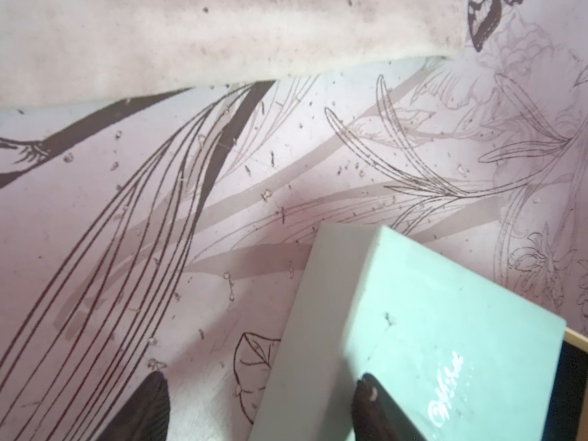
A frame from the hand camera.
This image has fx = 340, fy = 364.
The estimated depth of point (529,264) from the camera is 7.3 inches.
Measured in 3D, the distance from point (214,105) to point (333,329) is 3.1 inches.
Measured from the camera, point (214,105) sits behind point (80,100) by 0.9 inches.
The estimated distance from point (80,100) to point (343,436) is 4.6 inches.
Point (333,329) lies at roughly 4.0 inches from the camera.
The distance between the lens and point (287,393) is 4.4 inches.
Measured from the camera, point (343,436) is 3.8 inches away.
